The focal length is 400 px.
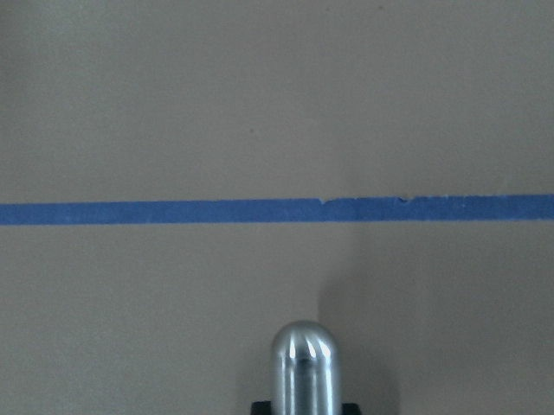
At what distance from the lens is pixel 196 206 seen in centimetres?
17.4

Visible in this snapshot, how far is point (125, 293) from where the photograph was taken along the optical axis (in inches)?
7.05

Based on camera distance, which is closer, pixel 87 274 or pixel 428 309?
pixel 428 309

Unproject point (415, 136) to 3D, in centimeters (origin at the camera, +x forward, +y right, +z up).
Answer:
(16.0, 5.5, 2.9)

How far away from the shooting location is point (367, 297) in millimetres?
163

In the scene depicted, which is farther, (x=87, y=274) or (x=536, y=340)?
(x=87, y=274)

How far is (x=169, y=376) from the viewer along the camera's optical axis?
0.176 meters

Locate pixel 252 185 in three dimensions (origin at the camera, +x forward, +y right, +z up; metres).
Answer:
(0.170, -0.011, 0.010)

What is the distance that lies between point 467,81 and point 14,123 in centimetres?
19.9

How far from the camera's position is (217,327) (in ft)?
0.567

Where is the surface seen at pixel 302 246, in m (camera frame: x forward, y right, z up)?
(0.167, 0.010, -0.015)

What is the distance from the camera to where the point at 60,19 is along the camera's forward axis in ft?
0.601

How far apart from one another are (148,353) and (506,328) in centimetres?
14.8

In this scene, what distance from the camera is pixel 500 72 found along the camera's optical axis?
6.13 inches

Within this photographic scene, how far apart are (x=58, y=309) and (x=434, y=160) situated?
17.6cm

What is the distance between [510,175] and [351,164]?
61 millimetres

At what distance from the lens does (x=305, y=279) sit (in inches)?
6.57

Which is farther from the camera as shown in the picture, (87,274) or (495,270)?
(87,274)

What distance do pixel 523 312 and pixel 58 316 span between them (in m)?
0.197

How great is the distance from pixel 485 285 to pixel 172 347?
0.432 ft

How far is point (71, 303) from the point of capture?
18.3 centimetres
